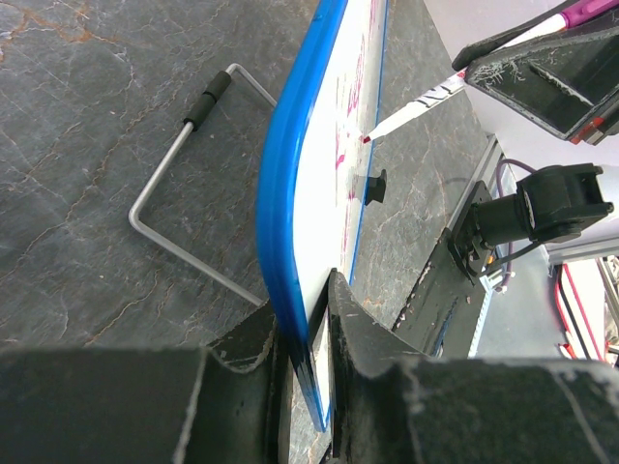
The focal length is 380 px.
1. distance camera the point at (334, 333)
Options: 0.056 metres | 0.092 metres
0.092 metres
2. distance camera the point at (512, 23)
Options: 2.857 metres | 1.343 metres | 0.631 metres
0.631 metres
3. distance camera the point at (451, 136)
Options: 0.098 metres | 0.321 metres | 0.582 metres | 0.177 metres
0.582 metres
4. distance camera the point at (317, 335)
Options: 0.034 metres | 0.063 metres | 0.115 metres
0.115 metres
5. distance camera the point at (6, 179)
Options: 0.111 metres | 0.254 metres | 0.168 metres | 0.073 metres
0.168 metres
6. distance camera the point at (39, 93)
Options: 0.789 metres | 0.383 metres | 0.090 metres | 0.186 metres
0.186 metres
